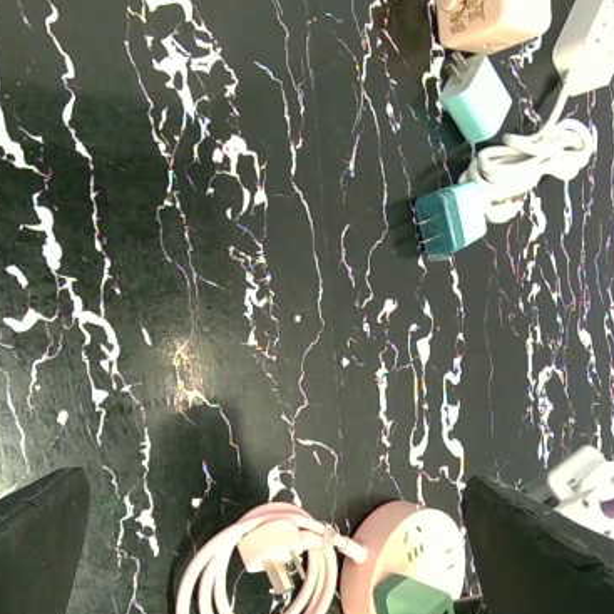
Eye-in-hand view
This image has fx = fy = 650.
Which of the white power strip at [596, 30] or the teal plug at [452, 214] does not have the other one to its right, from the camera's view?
the white power strip
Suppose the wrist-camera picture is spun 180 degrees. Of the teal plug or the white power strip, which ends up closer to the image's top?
the teal plug
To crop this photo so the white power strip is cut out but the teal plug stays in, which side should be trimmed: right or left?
right
